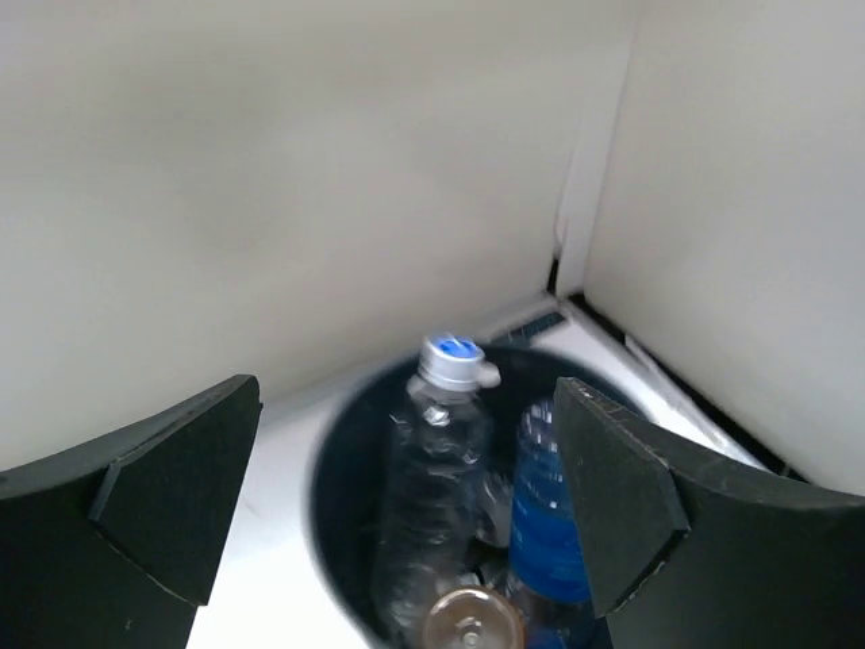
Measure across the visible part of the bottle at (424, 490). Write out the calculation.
Physical span: about 6.0 cm
Edges: (386, 485), (476, 497)
Span in pixels = sqrt((476 - 386)^2 + (497 - 485)^2) = 91 px
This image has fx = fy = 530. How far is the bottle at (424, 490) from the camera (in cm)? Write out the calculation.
Depth = focal length * physical span / span in pixels = 530 * 6.0 / 91 = 34.9 cm
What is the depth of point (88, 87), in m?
0.347
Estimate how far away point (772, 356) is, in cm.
55.8
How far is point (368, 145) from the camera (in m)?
0.479
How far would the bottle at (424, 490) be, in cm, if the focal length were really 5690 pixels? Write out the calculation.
Depth = focal length * physical span / span in pixels = 5690 * 6.0 / 91 = 375.2 cm
